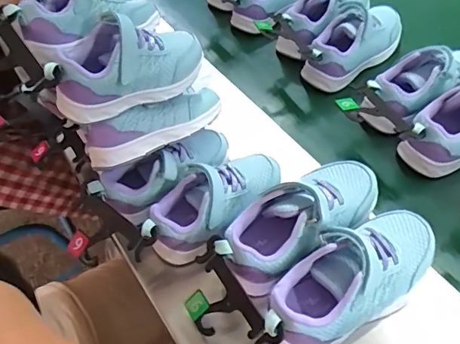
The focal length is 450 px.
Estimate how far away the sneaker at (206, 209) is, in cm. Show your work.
Edge pixels: (155, 253), (263, 154)
Actual span across the view ≈ 15.0 cm
Span in the image = √((263 - 155)² + (253 - 154)²) = 147 px
Distance = focal length · actual span / span in the image = 450 · 15.0 / 147 = 45.9 cm
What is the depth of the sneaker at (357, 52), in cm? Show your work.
Edge pixels: (389, 6), (317, 88)
Actual span across the view ≈ 15.3 cm
Span in the image = √((389 - 317)² + (88 - 6)²) = 109 px
Distance = focal length · actual span / span in the image = 450 · 15.3 / 109 = 63.2 cm
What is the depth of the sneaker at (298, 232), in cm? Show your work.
Edge pixels: (232, 272), (370, 168)
Actual span across the view ≈ 16.5 cm
Span in the image = √((370 - 232)² + (272 - 168)²) = 173 px
Distance = focal length · actual span / span in the image = 450 · 16.5 / 173 = 42.9 cm
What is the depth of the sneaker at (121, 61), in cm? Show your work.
Edge pixels: (56, 91), (201, 45)
Actual span across the view ≈ 14.6 cm
Span in the image = √((201 - 56)² + (91 - 45)²) = 152 px
Distance = focal length · actual span / span in the image = 450 · 14.6 / 152 = 43.2 cm
